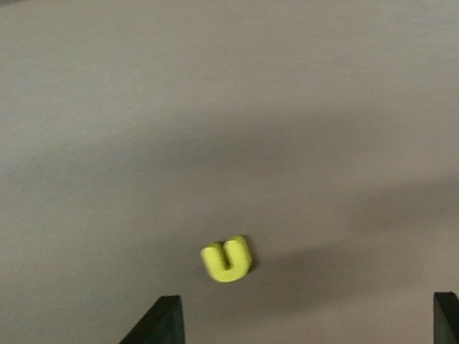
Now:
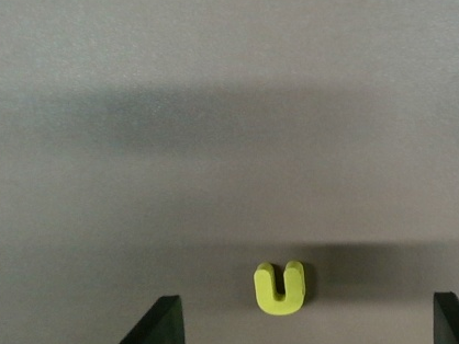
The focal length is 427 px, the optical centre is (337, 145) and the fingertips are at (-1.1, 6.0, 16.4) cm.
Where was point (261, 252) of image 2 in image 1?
[209, 235]
